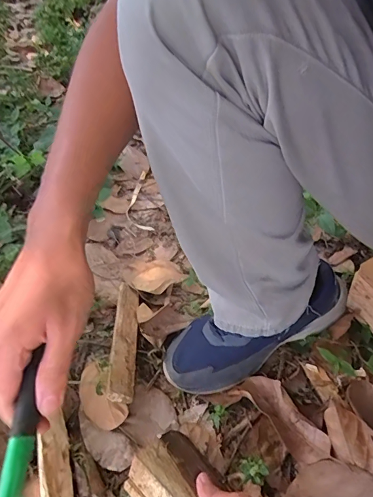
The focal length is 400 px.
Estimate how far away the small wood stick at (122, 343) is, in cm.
59.2
